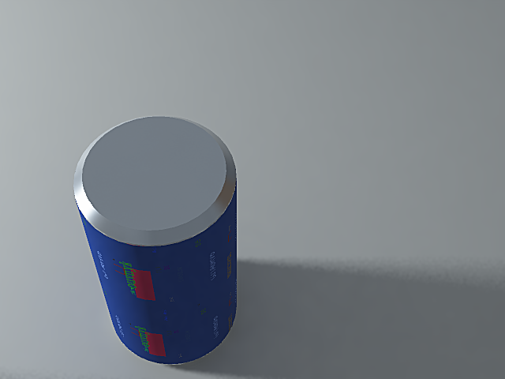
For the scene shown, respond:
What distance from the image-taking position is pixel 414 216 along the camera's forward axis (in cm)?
43.9

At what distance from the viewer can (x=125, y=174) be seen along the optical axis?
301 mm

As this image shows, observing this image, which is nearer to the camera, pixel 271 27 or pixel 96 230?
pixel 96 230

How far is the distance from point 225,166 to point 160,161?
26 mm

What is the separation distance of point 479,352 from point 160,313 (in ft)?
0.56

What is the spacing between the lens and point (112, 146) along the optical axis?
12.18 inches

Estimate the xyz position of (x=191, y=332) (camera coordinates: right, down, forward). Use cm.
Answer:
(-2.9, 6.8, 35.4)

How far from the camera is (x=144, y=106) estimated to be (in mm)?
486

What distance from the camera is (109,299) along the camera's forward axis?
1.140ft

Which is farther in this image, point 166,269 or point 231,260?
point 231,260

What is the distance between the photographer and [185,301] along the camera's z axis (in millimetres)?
327

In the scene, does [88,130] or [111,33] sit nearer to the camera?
[88,130]

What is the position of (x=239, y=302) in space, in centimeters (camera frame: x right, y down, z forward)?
(-0.7, 6.1, 40.4)

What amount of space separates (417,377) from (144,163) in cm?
18.2

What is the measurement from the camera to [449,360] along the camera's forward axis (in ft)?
1.27

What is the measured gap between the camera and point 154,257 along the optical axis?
29.4 centimetres

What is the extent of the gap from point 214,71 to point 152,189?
0.737ft
